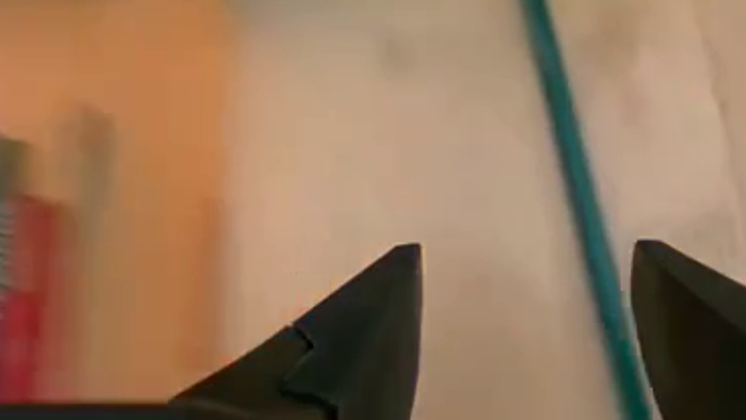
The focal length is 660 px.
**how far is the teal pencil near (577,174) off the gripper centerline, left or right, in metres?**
right: 0.022

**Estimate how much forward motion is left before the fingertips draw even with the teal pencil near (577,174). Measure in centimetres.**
7.4

